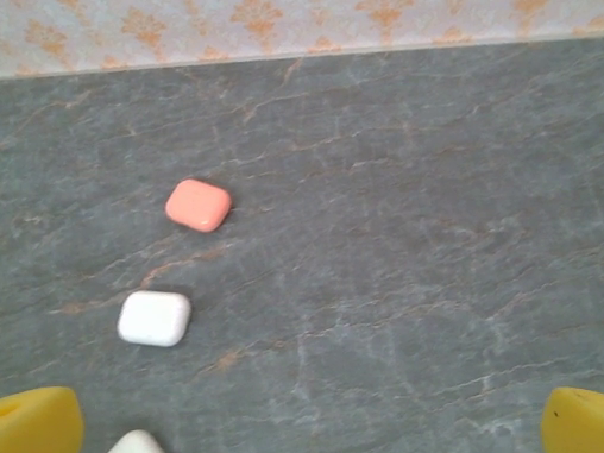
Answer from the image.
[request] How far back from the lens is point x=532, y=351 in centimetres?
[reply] About 32.4 cm.
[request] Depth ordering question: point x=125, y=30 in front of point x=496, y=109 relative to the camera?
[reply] No.
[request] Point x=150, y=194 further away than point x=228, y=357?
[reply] Yes.
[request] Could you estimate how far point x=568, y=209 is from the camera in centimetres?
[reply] About 37.0 cm.
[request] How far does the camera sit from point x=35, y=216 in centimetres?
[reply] About 49.6 cm.
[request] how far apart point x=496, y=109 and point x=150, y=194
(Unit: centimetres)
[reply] About 34.8 cm.
